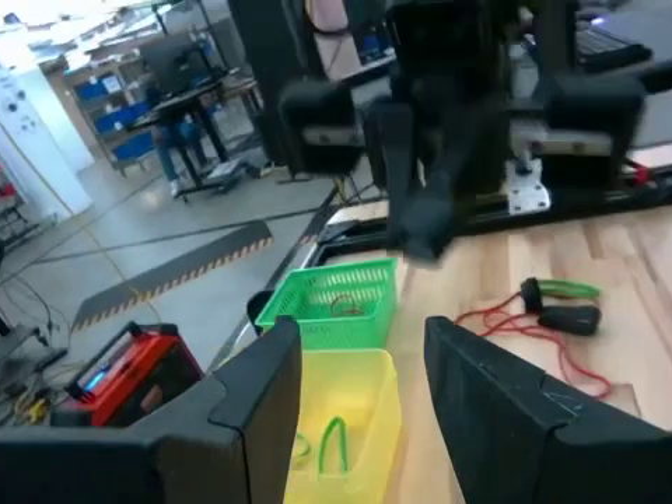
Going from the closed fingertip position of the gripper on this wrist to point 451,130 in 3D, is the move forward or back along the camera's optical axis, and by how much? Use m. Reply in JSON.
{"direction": "forward", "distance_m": 0.118}

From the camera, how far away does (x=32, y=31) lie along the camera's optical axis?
4967 millimetres

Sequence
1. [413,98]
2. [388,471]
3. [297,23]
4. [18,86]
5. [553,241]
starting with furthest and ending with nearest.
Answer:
[18,86]
[297,23]
[553,241]
[388,471]
[413,98]

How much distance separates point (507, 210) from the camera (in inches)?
25.16

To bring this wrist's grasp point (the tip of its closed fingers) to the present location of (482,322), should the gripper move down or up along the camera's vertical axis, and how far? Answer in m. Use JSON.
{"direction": "down", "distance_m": 0.055}

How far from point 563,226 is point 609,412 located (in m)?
0.58

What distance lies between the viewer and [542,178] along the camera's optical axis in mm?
256

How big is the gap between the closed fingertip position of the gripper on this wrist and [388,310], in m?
0.42

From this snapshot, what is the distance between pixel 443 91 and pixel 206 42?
4.74 metres

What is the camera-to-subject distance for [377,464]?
33.8cm

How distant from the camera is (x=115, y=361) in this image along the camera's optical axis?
157.4 cm

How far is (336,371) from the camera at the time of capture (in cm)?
43.2

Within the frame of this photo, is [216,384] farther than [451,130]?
No

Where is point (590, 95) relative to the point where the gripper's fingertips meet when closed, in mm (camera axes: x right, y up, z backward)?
(109, 91, -100)

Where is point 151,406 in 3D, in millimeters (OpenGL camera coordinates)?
(-655, -550, -1581)

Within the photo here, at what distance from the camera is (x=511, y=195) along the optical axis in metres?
0.65

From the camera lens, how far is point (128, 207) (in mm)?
5156

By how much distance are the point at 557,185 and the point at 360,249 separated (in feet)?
1.51

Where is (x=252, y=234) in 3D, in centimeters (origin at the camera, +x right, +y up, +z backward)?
(-61.0, 12.7, -330.1)

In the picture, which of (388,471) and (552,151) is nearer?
(552,151)

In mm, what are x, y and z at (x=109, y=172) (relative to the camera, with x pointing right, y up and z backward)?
(-3003, 1049, -5915)

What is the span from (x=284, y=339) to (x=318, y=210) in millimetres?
3182

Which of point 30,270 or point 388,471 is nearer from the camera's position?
point 388,471

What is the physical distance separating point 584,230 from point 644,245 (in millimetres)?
73

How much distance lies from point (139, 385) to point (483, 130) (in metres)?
1.60

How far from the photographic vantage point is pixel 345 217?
2.701 ft

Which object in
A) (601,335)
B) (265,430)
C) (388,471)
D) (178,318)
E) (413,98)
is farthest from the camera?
(178,318)
